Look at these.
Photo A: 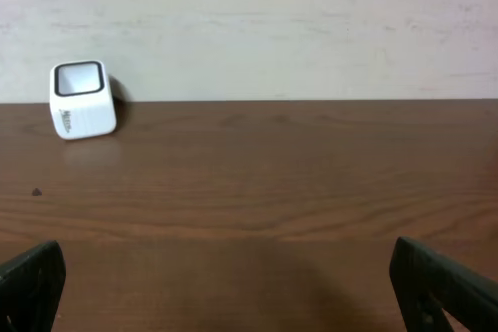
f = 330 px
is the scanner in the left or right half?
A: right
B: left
B
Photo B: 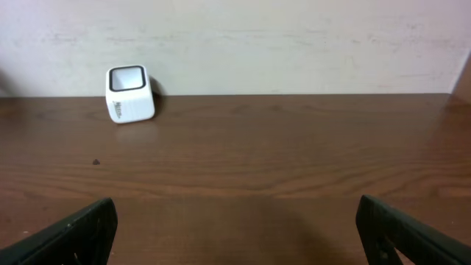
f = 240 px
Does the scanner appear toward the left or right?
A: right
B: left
B
